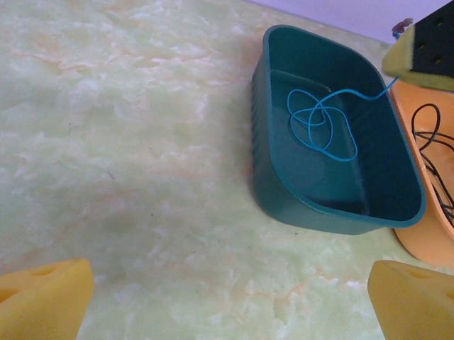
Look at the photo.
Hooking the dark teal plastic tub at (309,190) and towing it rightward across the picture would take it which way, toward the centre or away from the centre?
away from the centre
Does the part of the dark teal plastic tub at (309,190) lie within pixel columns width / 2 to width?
yes
